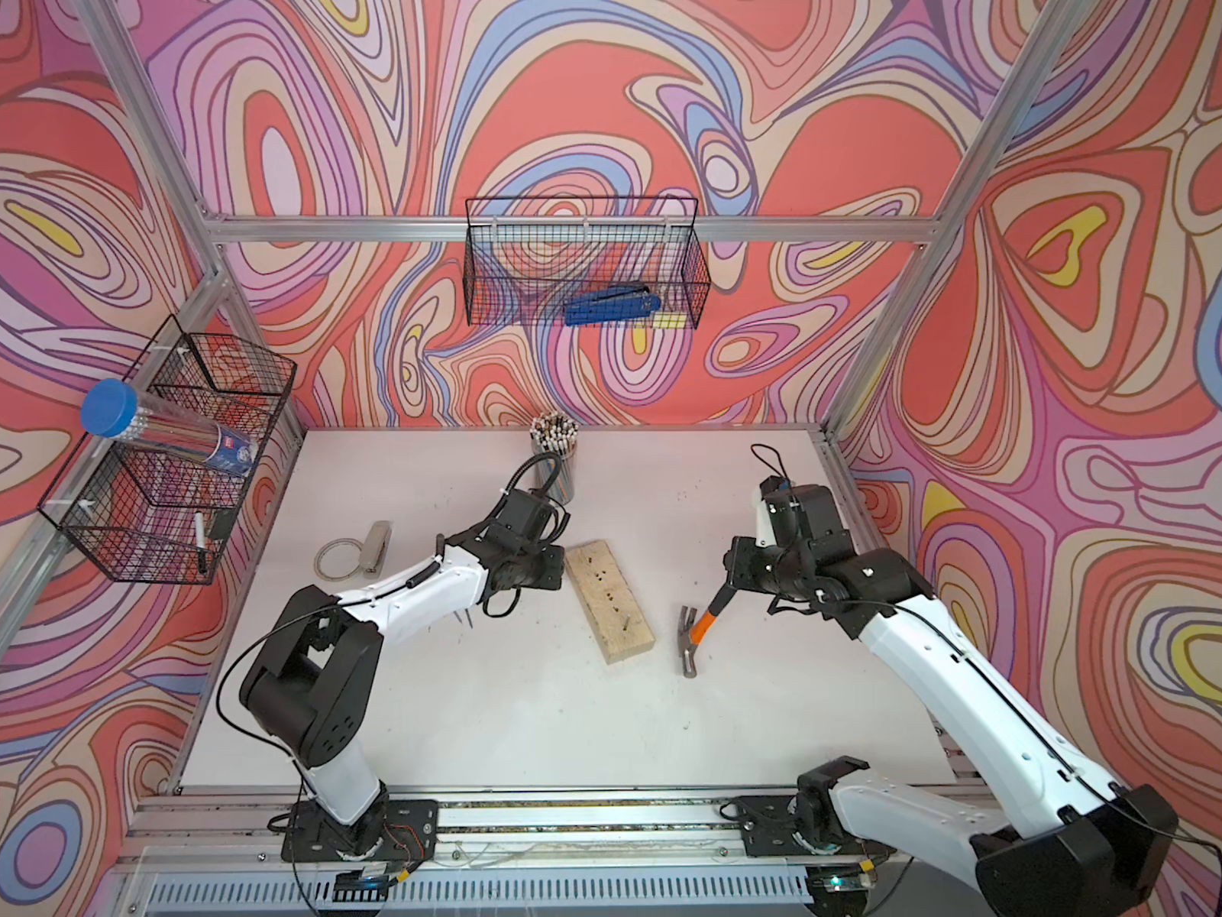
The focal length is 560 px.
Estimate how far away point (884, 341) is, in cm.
108.1
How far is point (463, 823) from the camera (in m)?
0.77
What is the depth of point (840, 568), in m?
0.53
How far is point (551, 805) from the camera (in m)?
0.78
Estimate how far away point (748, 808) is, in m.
0.75
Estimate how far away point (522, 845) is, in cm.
74.1
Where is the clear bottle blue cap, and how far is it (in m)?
(112, 407), 0.630 m
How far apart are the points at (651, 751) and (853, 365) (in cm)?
85.9
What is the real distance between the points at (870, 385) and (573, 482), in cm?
64.0
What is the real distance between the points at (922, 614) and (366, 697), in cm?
49.7
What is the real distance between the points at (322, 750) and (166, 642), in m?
0.53
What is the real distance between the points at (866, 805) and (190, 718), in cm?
94.9
